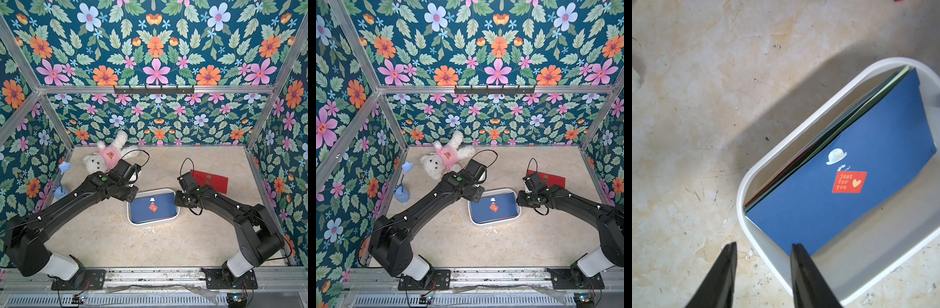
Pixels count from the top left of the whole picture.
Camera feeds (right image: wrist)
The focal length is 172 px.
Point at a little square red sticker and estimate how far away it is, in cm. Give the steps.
Position in the image: (849, 182)
Edge pixels: (849, 192), (850, 171)
Apparent size = sqrt((850 - 849)^2 + (192 - 171)^2) = 21 px
Real size: about 2.5 cm
Depth = focal length * real size / apparent size = 172 * 2.5 / 21 = 20.5 cm
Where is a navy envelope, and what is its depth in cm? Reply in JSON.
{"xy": [874, 133], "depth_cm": 18.7}
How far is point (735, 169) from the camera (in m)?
0.252
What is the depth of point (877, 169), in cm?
20.3
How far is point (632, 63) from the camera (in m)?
0.266
